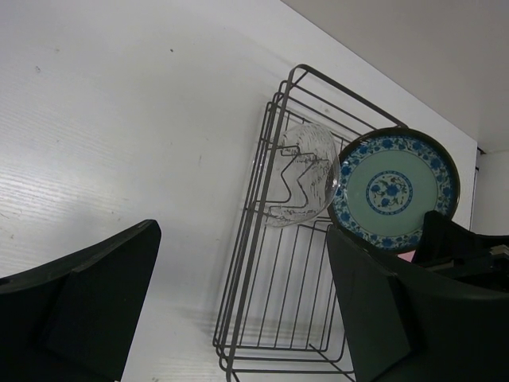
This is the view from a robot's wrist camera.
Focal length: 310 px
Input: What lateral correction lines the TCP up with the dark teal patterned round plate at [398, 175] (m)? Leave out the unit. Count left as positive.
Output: -0.179
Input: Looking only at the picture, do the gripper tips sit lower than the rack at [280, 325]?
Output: no
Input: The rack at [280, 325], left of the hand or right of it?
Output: right
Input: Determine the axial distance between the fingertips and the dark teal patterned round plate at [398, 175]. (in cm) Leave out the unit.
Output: 17.5
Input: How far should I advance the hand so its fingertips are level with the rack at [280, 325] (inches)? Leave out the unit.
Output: 2.8
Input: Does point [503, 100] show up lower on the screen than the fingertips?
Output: no
